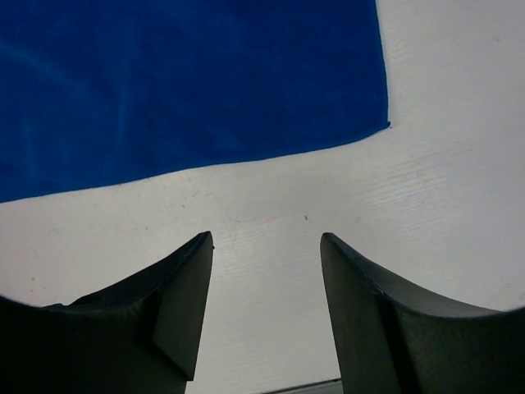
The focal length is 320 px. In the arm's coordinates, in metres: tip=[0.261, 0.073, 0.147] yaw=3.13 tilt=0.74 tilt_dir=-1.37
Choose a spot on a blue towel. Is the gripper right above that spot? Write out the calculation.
Blue towel: at (120, 90)
Spot straight below the gripper: (297, 199)
Offset right in the image: about -0.156 m
Offset up in the image: about 0.095 m
Image right, in the arm's axes = (cos(yaw), sin(yaw)) = (cos(3.13), sin(3.13)) = (-1.000, 0.012)
Image up, in the arm's axes = (-sin(yaw), cos(yaw)) = (-0.012, -1.000)
Move = offset right * image right + offset up * image up = -0.156 * (-1.000, 0.012) + 0.095 * (-0.012, -1.000) = (0.155, -0.097) m
New position = tip + move = (0.261, 0.073) + (0.155, -0.097) = (0.416, -0.024) m
Length of the move = sqrt(0.155^2 + (-0.097)^2) = 0.183 m
Lined up (within 0.02 m)? 0.183 >= 0.02, so no
